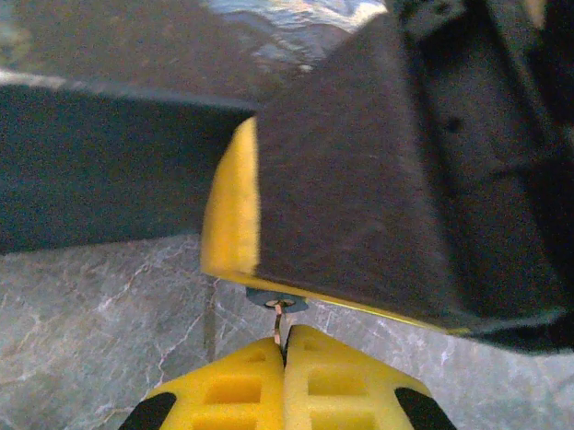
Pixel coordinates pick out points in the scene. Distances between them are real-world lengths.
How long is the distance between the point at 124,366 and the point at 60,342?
20 millimetres

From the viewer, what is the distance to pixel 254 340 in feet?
0.454

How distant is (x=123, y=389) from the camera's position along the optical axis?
10.8 cm

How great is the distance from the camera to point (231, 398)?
7.2 cm

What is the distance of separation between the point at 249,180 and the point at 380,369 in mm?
45

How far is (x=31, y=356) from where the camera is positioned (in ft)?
0.326

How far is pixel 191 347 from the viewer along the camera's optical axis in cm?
12.4

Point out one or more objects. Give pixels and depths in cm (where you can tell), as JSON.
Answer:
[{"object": "key", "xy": [276, 325]}, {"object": "padlock", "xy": [276, 298], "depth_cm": 9.8}]

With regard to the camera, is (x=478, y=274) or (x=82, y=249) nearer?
(x=478, y=274)

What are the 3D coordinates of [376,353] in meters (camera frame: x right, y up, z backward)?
(0.041, -0.064, -0.168)

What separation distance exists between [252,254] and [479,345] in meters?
0.202

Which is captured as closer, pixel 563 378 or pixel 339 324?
pixel 339 324

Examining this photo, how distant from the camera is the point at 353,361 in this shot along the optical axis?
75 millimetres

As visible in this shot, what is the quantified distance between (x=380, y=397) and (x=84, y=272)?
3.95 inches

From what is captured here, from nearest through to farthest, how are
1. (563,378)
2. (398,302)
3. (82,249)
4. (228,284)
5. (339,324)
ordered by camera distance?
1. (398,302)
2. (82,249)
3. (228,284)
4. (339,324)
5. (563,378)

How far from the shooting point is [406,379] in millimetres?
67

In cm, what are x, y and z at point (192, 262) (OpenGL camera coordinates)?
(-3.7, -1.9, -14.0)

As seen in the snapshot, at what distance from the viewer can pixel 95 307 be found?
0.373 ft
